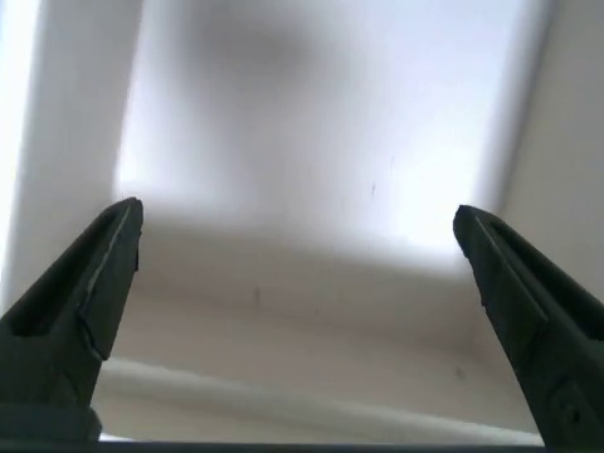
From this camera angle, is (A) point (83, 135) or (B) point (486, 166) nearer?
(A) point (83, 135)

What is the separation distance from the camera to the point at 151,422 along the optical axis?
0.203 meters

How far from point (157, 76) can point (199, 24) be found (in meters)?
0.053

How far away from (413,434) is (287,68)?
0.911ft

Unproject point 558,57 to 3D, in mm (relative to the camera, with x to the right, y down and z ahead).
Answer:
(186, -124, 314)

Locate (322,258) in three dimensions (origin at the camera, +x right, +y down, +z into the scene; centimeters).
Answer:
(1.7, 2.8, 36.4)

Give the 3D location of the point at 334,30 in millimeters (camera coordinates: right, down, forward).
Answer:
(25, -159, 337)

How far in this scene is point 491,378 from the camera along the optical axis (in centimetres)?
31.4

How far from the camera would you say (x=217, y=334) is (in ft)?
0.970

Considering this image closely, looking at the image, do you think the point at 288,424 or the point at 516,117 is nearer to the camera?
the point at 288,424

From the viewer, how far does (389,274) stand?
1.215ft

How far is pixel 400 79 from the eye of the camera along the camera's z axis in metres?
0.348

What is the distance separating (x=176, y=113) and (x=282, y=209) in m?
0.119

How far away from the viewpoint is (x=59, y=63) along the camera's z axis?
21.4cm

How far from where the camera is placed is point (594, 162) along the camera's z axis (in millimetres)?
266

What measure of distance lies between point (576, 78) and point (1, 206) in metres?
0.361

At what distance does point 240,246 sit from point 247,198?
42 mm

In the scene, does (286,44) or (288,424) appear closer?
(288,424)

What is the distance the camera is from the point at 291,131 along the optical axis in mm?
347

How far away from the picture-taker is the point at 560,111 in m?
0.302

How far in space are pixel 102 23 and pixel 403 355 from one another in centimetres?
32.1
